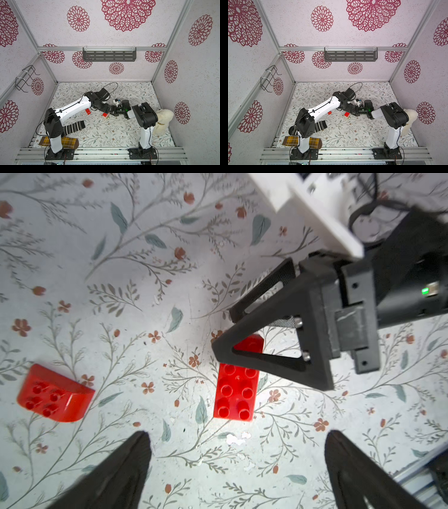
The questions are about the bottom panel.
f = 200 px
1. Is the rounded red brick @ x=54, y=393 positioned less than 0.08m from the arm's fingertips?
no
